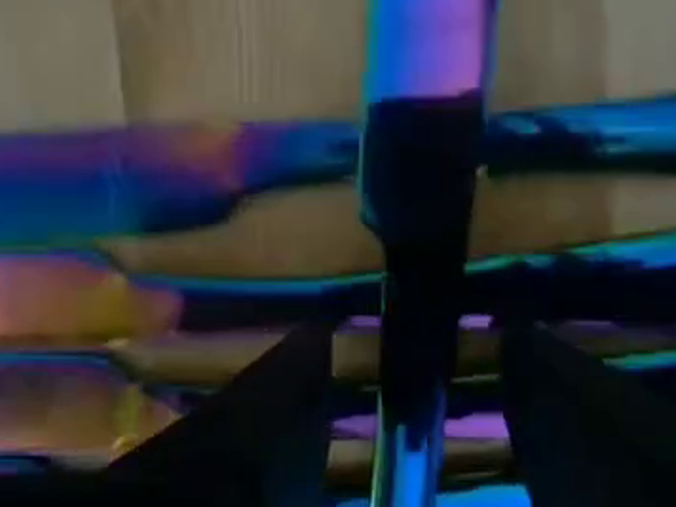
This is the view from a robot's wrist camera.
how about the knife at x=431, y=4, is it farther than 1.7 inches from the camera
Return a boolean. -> true
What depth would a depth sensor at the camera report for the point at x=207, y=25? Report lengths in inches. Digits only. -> 4.5
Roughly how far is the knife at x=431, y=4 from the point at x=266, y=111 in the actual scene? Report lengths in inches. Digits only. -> 1.4
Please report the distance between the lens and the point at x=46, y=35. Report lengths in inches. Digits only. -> 4.6
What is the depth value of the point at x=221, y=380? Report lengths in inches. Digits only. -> 4.8
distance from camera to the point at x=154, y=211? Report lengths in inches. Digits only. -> 4.7
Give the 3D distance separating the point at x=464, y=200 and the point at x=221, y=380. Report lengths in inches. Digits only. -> 2.3
